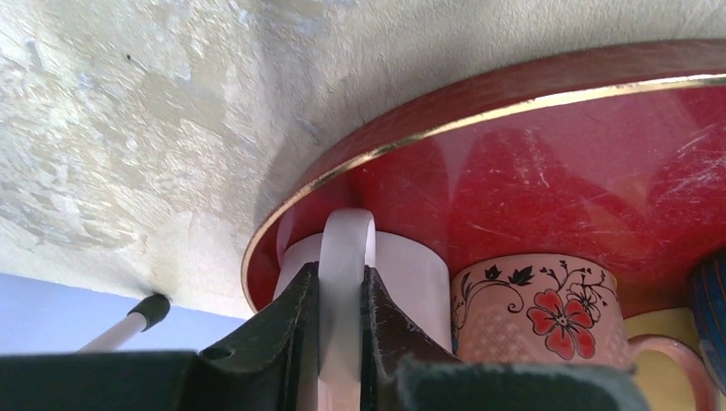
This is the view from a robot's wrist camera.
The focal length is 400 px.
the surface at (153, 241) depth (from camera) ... 9 inches
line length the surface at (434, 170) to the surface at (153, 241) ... 6 inches
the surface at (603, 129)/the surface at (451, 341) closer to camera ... the surface at (603, 129)
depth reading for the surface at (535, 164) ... 5 inches
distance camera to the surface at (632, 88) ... 3 inches
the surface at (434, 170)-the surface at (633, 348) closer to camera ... the surface at (434, 170)
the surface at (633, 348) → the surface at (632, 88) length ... 6 inches
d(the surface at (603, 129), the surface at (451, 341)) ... 4 inches
